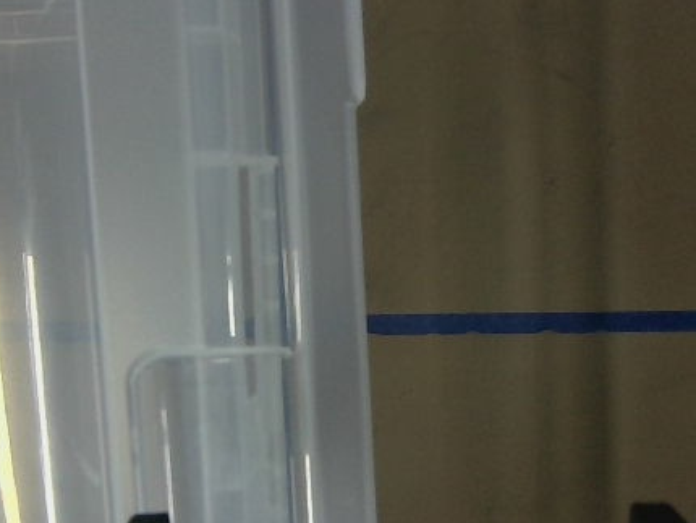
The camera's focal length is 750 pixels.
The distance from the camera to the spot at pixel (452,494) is 36.7 cm.
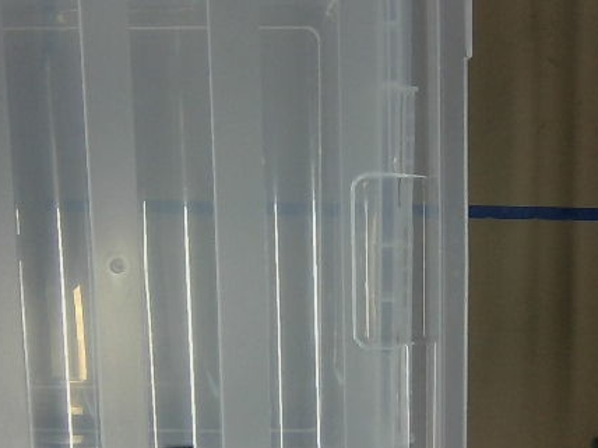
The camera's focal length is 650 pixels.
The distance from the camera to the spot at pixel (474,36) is 47.4 cm.
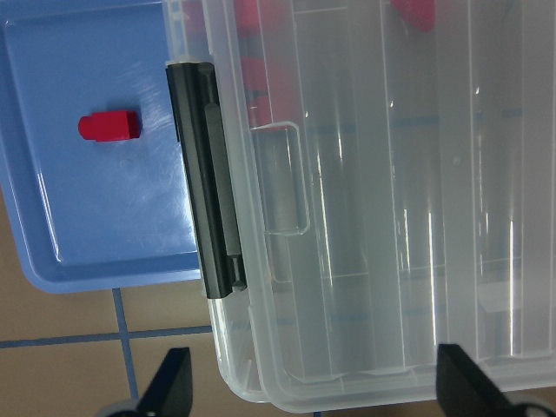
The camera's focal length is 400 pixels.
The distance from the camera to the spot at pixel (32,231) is 46.6 cm.
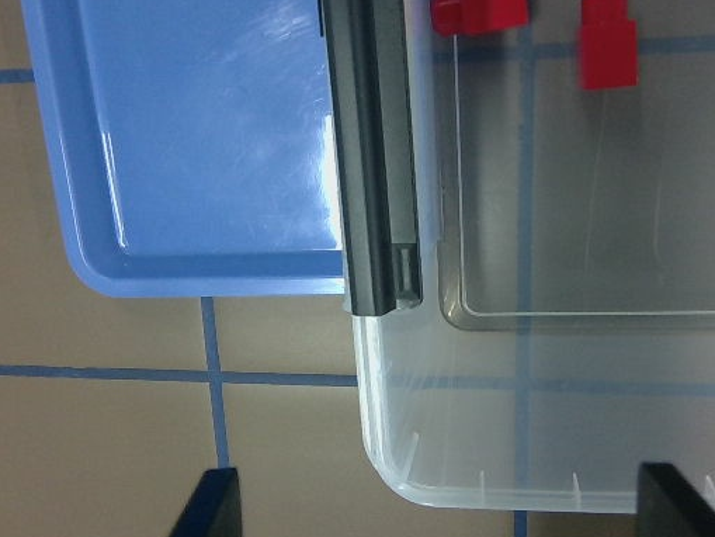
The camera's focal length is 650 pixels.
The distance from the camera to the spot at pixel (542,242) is 44.6 cm.
